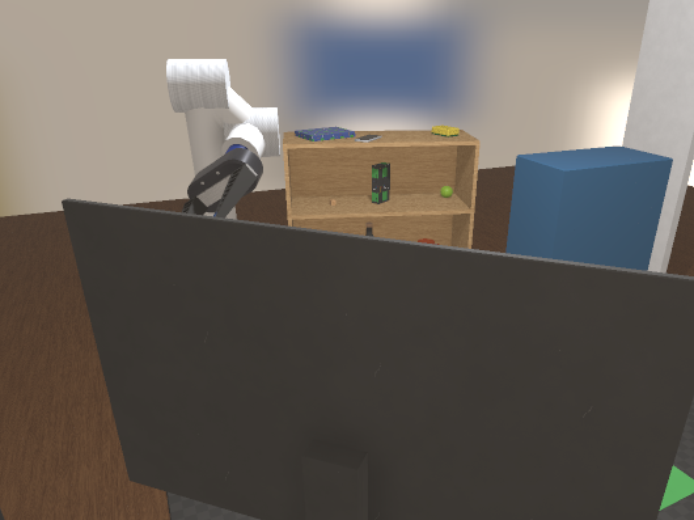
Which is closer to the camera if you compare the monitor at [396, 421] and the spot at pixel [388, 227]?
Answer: Going with the monitor at [396, 421].
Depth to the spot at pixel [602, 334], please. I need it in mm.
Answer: 392 mm, roughly.
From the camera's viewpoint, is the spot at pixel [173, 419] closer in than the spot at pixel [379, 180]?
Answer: yes
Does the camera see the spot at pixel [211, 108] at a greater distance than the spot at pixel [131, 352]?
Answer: yes
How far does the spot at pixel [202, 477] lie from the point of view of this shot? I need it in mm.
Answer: About 619 mm.
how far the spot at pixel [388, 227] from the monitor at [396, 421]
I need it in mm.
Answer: Straight line: 2471 mm.
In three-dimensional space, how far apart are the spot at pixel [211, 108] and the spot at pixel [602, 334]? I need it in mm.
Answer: I get 735 mm.
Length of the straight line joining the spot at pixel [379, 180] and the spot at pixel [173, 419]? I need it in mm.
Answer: It's about 2161 mm.
